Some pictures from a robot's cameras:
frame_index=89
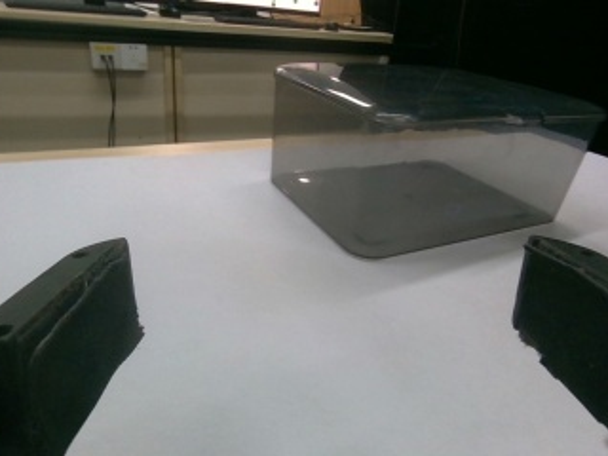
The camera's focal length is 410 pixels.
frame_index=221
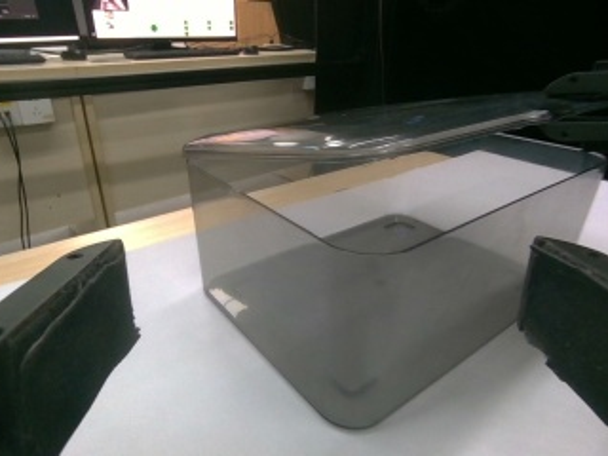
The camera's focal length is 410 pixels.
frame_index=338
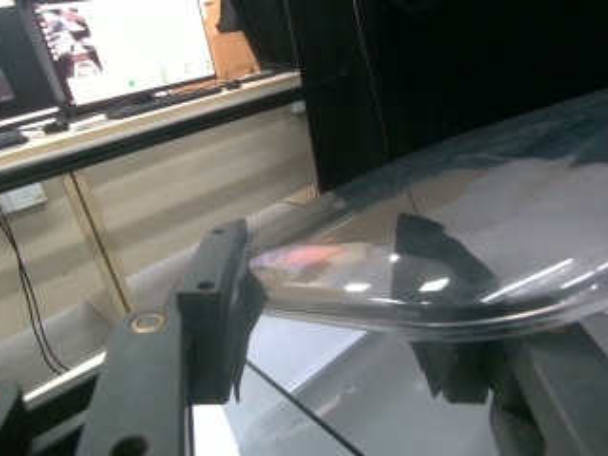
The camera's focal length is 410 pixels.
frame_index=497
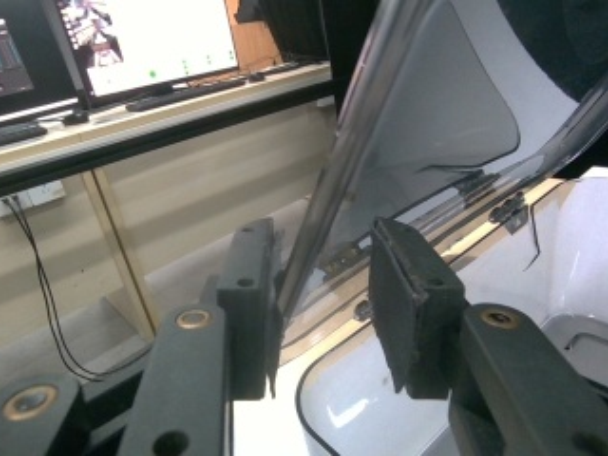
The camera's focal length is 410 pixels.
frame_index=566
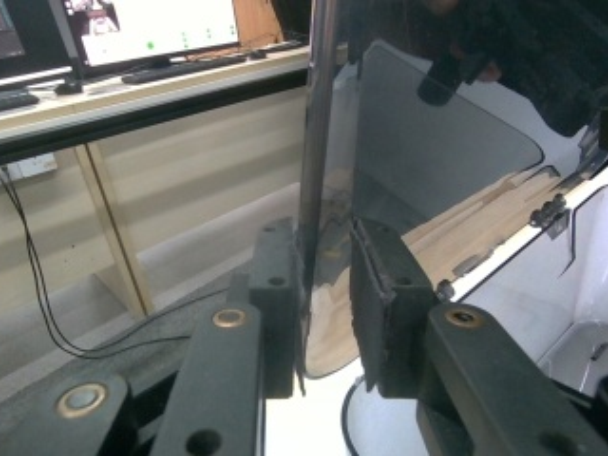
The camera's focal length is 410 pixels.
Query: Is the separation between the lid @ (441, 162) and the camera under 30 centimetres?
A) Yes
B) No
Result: A
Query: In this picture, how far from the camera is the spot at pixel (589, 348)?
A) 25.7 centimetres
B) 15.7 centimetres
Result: A
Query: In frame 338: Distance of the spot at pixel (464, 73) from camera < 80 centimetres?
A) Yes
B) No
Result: B
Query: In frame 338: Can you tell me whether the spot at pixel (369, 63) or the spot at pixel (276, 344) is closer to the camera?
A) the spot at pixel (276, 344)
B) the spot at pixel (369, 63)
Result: A
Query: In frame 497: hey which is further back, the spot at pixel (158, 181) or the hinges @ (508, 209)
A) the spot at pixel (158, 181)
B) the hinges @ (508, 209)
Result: A
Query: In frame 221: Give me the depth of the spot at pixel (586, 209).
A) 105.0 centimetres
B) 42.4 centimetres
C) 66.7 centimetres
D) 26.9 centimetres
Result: D
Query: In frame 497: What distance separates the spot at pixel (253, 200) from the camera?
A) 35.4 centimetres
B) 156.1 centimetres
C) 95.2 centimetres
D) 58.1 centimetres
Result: B
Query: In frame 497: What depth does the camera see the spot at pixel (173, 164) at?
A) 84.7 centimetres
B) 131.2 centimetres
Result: B
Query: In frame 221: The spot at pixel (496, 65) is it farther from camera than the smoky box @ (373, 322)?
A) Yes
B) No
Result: A
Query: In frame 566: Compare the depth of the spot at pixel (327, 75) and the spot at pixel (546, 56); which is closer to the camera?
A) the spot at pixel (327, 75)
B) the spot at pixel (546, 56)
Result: A
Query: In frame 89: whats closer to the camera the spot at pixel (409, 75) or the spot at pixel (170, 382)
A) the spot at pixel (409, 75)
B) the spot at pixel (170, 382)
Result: B
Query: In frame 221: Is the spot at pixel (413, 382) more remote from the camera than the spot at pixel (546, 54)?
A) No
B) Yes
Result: A
